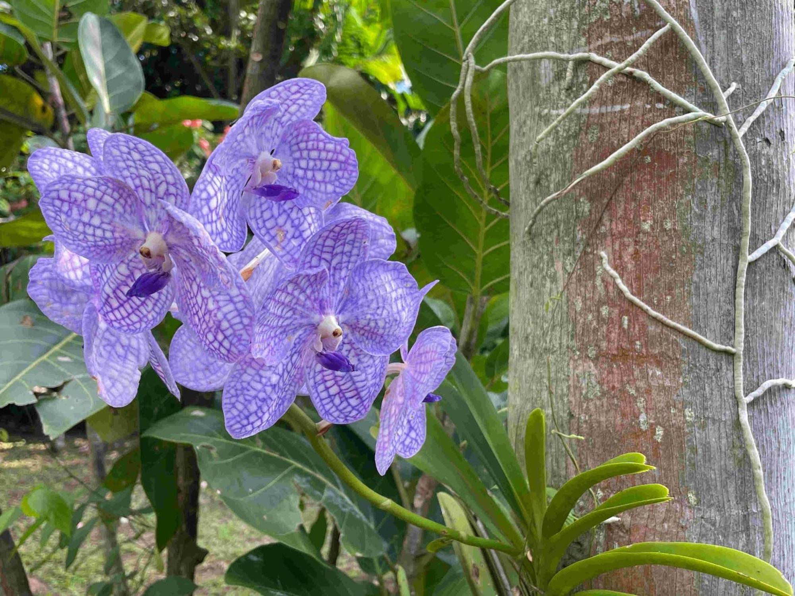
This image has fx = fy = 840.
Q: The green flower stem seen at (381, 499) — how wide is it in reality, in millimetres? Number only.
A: 8
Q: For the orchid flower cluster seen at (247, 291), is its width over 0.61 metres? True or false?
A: False
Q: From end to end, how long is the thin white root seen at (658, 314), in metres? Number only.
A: 0.130
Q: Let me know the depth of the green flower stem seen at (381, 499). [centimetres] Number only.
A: 56.7
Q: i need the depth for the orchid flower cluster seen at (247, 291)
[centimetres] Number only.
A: 46.2
